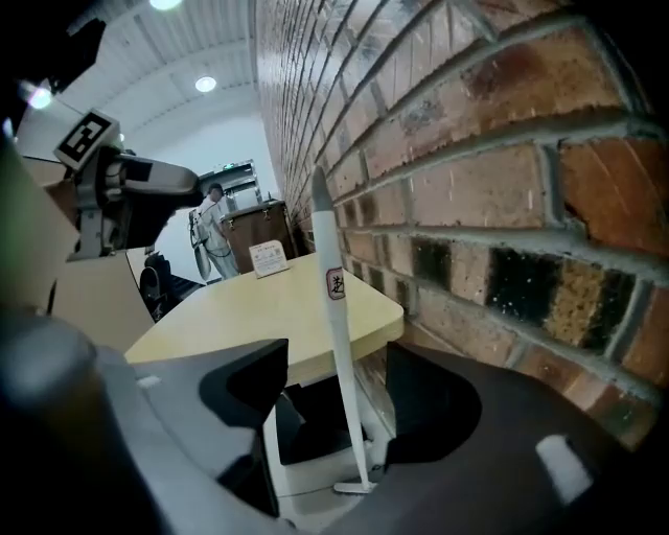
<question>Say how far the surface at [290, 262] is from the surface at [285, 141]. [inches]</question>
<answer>around 25.8 inches</answer>
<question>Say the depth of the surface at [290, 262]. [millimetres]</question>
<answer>around 654 millimetres</answer>
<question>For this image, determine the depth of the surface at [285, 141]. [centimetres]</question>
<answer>around 69.0 centimetres</answer>
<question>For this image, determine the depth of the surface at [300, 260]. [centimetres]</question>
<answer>around 64.4 centimetres</answer>
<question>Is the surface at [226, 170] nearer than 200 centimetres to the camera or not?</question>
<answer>no</answer>
